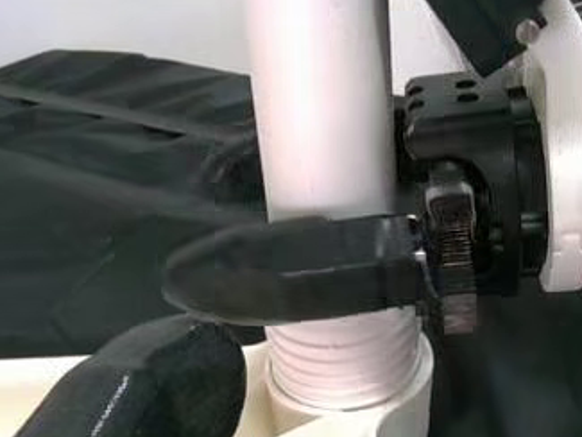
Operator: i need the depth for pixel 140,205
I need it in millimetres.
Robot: 439
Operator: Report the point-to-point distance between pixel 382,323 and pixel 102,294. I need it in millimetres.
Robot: 187
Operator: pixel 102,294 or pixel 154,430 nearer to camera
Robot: pixel 154,430
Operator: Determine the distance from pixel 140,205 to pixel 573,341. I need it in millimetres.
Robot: 261
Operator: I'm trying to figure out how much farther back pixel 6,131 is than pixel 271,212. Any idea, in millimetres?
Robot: 332
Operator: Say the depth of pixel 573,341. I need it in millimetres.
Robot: 284
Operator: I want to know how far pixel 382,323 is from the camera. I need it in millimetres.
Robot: 217
